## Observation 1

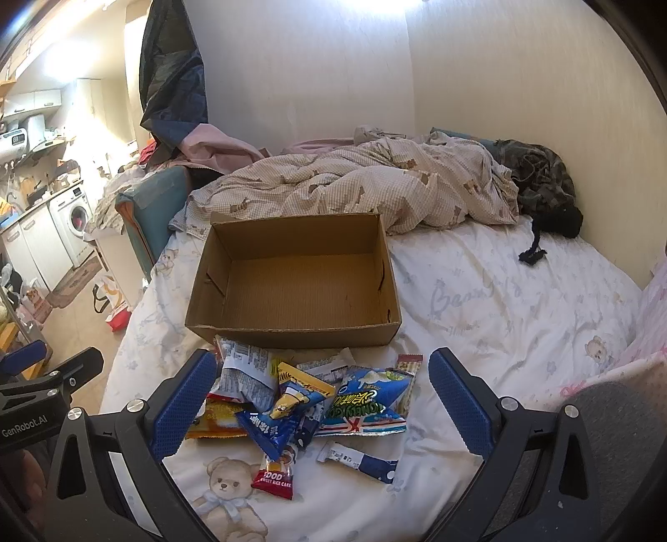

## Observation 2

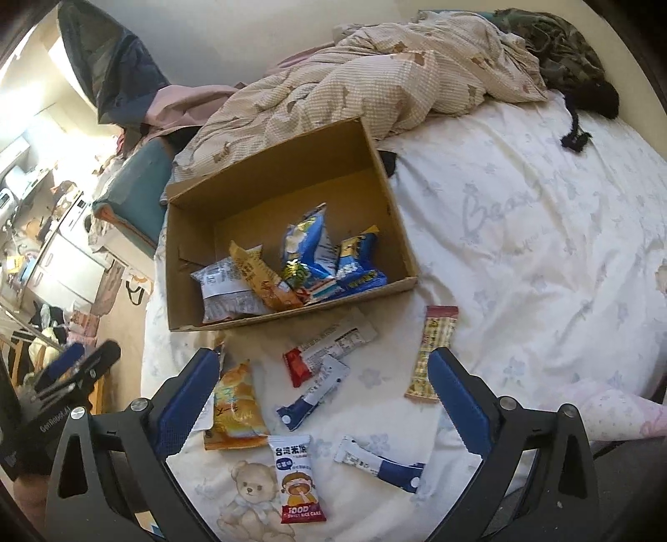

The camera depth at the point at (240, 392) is 10.2 inches.
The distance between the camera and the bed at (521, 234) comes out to 9.3 inches.
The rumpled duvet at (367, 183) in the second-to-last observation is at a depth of 24.1 inches.
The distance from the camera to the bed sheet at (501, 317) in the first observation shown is 13.9 inches.
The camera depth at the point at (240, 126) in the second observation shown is 25.2 inches.
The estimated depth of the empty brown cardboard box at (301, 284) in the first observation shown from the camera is 17.6 inches.
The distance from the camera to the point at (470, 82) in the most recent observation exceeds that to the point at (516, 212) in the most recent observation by 4.0 inches.
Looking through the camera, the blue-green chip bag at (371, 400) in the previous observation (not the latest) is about 9.0 inches away.
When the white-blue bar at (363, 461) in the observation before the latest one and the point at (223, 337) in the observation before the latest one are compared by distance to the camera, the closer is the white-blue bar at (363, 461) in the observation before the latest one.
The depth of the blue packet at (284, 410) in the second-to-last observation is 9.3 inches.
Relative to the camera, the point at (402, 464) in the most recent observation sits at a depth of 7.1 inches.
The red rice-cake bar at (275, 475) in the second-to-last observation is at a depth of 8.1 inches.
